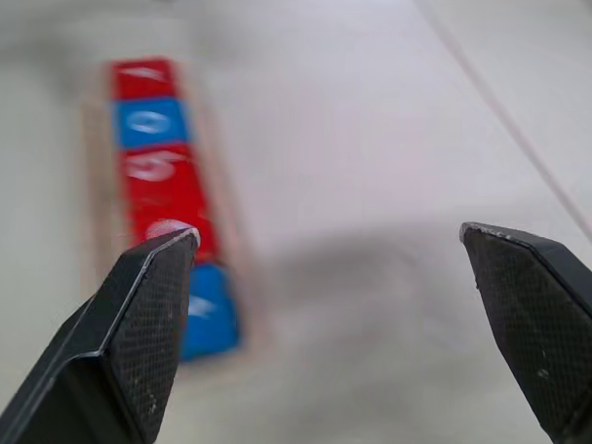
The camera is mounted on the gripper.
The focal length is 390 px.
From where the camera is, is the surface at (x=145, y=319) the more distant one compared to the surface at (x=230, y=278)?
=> no
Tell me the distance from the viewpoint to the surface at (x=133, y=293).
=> ~6.6 centimetres
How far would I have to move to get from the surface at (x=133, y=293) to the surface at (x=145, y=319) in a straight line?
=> ~0.6 centimetres
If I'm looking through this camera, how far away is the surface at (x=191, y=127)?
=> ~18.2 centimetres
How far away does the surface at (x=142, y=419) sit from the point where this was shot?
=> ~6.5 centimetres
